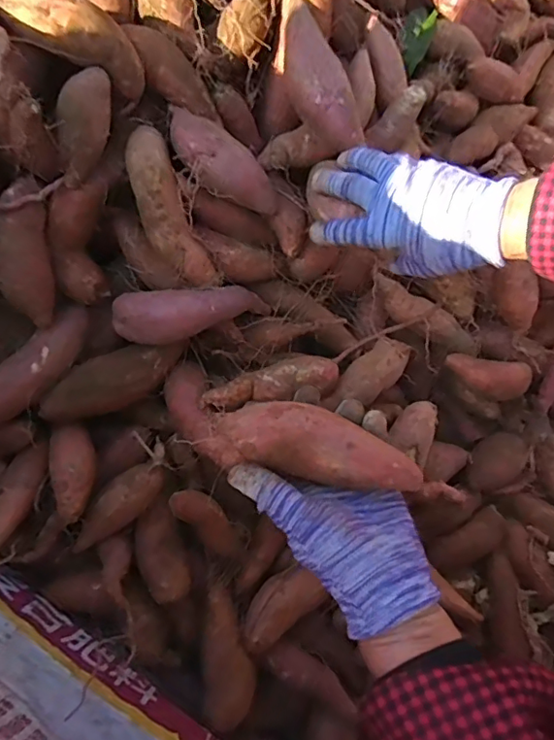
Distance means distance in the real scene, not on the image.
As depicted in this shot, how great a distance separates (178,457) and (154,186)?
0.234 metres

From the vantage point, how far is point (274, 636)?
455mm

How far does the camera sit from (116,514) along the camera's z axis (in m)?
0.457

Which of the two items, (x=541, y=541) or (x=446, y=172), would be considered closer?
(x=446, y=172)

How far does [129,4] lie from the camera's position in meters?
0.431

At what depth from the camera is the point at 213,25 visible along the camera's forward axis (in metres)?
0.466

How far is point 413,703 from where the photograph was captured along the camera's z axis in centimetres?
28.5

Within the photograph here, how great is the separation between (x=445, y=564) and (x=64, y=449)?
1.163 ft

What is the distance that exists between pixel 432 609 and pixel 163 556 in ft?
0.778

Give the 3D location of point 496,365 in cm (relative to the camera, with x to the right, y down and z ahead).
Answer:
(21.2, -0.4, 51.8)

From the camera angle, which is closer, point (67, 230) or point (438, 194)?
point (438, 194)

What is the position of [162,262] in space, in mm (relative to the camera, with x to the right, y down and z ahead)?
(-96, -90, 457)

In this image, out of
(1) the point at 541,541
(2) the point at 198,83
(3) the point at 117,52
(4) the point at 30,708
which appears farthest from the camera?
(1) the point at 541,541

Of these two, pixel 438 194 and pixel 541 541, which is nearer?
pixel 438 194

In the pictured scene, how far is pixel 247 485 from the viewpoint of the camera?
0.343 meters

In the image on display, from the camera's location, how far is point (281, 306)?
19.87 inches

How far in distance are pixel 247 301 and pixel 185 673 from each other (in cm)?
33.7

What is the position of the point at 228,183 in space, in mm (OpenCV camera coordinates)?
(-39, -152, 441)

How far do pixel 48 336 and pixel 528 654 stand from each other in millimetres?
493

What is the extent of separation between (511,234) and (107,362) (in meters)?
0.335

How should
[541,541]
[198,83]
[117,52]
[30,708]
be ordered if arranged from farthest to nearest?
1. [541,541]
2. [198,83]
3. [117,52]
4. [30,708]

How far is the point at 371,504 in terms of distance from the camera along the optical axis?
0.364m

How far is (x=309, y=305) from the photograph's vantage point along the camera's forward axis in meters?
0.516
